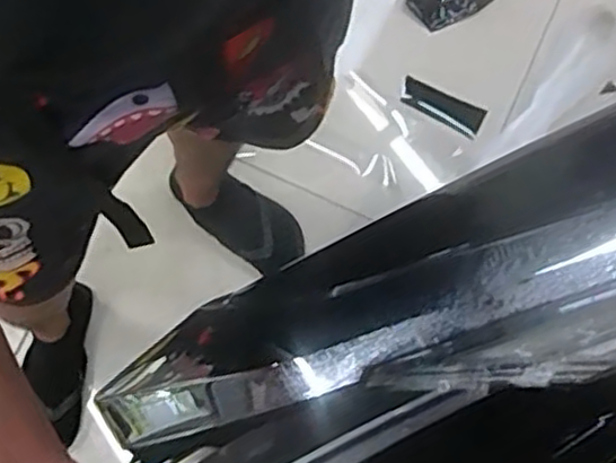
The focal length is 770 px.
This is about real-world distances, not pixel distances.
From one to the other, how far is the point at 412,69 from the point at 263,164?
1.122ft

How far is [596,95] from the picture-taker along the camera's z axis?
56.13 inches

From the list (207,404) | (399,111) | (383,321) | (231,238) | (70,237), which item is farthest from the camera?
(399,111)

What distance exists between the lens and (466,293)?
0.400m

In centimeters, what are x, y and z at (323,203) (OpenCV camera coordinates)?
(2.7, -4.9, 136.8)

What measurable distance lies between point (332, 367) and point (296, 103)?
36.3cm

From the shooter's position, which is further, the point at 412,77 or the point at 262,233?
the point at 412,77

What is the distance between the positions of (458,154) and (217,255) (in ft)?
1.569

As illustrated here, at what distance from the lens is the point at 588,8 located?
57.92 inches

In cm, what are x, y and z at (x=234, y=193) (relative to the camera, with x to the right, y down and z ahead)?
(-12.8, -6.5, 133.4)

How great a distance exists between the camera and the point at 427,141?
1.433 meters

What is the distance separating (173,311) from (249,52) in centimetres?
86.5

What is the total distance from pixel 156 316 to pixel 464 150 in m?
0.631

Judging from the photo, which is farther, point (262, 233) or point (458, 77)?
point (458, 77)

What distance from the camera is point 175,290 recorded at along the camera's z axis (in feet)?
4.392

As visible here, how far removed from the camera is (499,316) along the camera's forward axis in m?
0.390

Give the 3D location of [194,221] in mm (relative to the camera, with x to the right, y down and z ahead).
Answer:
(-198, -17, 1338)

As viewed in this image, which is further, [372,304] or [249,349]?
[249,349]

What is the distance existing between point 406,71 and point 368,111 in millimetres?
106

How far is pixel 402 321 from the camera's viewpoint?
40.0 centimetres

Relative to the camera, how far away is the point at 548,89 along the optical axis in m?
1.435

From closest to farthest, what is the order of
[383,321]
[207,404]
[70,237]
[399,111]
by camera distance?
[383,321]
[207,404]
[70,237]
[399,111]

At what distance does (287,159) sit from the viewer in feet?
4.491
